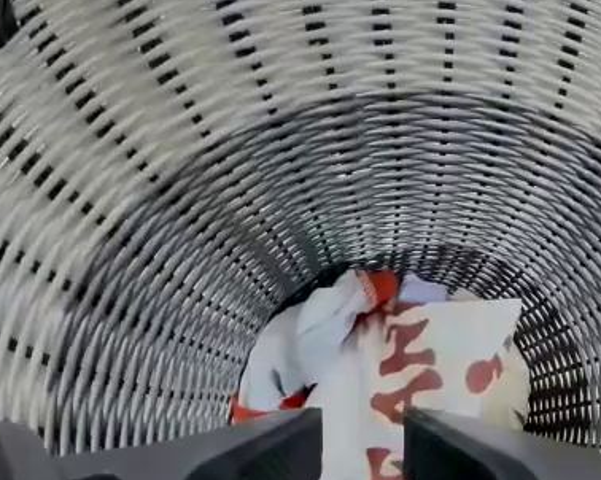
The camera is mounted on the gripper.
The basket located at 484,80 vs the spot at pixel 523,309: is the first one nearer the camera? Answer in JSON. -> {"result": true}
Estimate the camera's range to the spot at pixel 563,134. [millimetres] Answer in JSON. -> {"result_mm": 102}
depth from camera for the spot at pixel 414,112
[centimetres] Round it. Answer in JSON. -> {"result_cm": 15}
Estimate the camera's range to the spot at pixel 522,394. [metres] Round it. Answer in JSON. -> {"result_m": 0.13}
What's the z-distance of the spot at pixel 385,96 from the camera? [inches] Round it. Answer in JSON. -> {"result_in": 6}
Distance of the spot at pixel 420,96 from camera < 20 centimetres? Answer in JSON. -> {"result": true}
